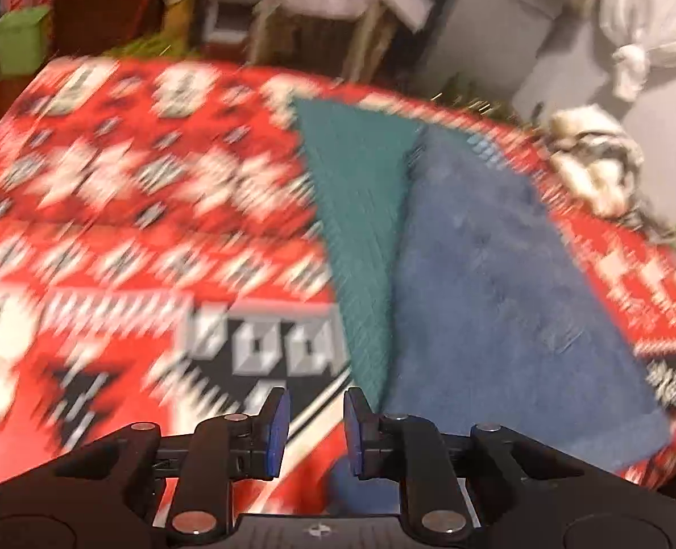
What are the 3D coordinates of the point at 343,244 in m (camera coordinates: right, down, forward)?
(0.004, -0.023, 0.333)

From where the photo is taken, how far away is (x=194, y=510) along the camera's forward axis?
0.06m

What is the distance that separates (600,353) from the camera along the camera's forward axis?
12.89 inches

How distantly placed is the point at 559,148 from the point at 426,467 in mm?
660

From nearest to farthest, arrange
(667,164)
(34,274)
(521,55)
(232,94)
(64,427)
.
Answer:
(64,427), (34,274), (232,94), (667,164), (521,55)

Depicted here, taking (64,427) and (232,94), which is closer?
(64,427)

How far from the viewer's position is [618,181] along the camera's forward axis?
1.716 ft

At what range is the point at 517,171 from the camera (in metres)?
0.47

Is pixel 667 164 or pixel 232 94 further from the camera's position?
pixel 667 164

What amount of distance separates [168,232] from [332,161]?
7.24 inches

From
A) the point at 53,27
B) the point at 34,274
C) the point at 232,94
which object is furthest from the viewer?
the point at 53,27

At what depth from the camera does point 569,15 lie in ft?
4.71

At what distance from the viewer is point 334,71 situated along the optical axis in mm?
1640

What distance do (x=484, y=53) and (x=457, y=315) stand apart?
5.647ft

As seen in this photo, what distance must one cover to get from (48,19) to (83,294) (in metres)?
1.71

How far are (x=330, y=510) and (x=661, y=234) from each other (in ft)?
2.19

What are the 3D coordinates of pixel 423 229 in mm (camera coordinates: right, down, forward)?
(71, -38, 346)

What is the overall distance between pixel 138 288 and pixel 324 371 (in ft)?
0.43

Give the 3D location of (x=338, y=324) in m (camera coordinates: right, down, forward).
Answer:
(0.000, 0.033, 0.284)

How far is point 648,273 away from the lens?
1.607 feet

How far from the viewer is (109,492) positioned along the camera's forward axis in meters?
0.06

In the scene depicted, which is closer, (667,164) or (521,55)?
(667,164)

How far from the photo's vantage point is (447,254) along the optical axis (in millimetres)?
339
